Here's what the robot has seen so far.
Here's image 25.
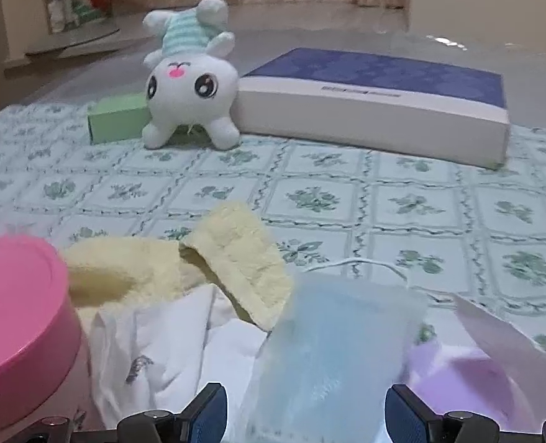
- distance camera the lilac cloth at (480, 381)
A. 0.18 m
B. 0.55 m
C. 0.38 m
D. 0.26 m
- A
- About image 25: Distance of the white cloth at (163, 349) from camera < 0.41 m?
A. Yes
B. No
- A
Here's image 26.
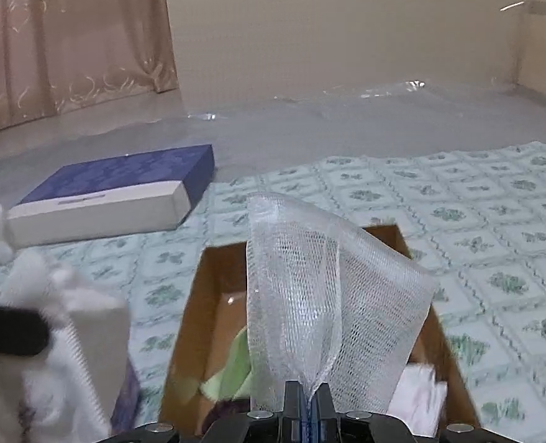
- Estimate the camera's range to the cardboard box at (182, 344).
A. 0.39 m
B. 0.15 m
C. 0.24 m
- A
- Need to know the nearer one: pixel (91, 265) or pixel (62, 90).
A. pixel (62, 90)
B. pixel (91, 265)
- B
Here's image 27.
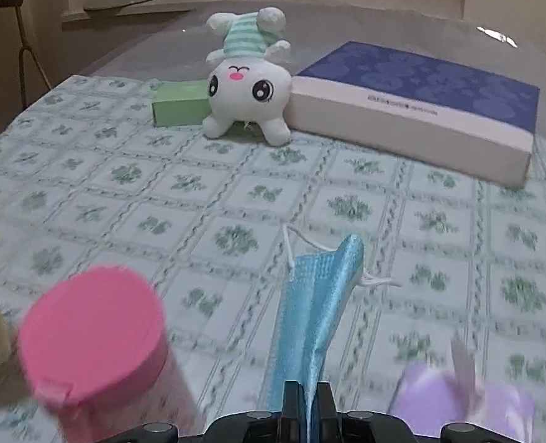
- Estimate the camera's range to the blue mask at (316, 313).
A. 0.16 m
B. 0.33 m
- A
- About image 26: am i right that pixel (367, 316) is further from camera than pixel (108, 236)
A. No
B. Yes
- A
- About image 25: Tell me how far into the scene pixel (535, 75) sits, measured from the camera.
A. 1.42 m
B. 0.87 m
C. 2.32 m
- B
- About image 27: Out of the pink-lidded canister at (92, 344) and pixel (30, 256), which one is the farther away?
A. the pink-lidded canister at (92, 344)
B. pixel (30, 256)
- B
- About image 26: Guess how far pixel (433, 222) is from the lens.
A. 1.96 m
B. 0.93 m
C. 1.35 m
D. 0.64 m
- D
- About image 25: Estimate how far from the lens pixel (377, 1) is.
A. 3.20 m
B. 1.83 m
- B
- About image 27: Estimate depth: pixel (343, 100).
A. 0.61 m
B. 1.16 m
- A
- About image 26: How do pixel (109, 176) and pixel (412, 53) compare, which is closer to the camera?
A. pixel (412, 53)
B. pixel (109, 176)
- B
